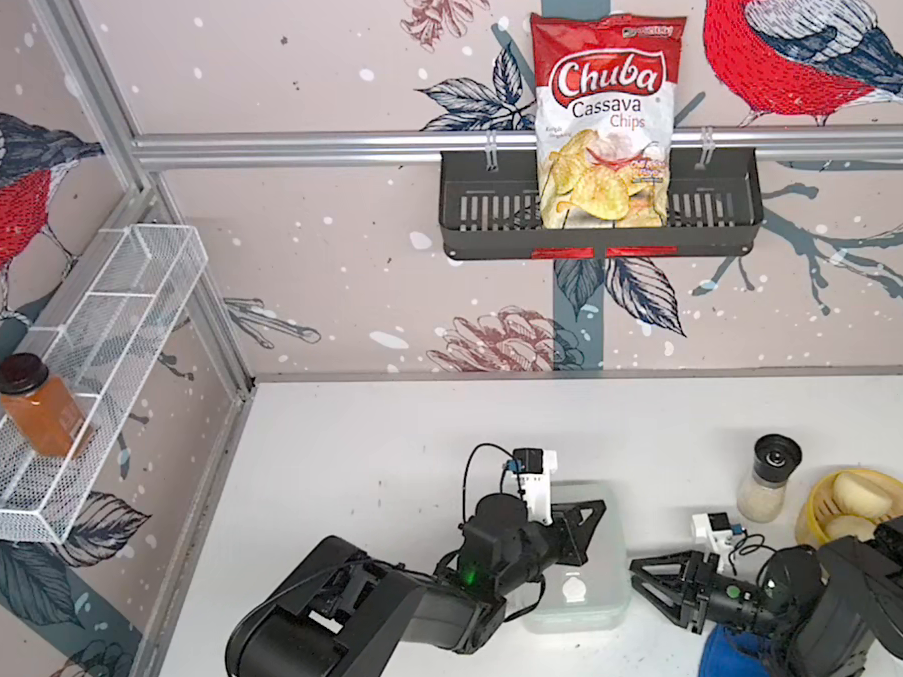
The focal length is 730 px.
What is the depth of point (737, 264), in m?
1.150
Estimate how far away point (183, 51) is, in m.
0.879
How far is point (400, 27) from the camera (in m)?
0.869
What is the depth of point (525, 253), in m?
0.925
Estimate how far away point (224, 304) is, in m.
1.169
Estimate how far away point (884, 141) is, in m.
0.948
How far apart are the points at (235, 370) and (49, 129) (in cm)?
47.1
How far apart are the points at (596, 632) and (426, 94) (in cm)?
72.0
